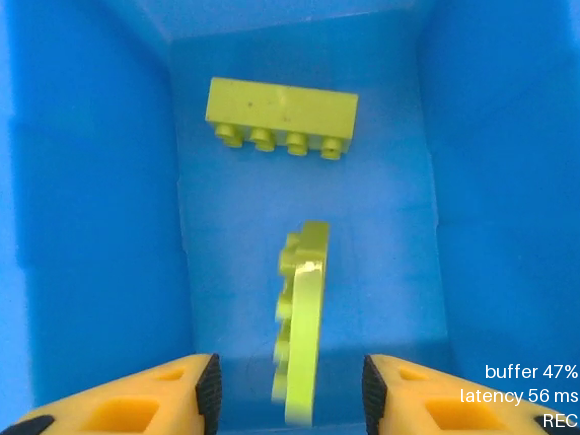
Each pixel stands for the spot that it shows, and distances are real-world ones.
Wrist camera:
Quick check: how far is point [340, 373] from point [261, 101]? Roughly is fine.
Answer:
13cm
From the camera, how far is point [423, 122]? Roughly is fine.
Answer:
20cm
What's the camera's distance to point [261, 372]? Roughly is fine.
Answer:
19cm
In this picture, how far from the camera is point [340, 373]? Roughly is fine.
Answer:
19cm
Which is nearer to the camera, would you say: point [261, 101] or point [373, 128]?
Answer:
Point [261, 101]
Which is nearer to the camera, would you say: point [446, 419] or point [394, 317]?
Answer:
Point [446, 419]
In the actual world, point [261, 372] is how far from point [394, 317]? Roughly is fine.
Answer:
7cm
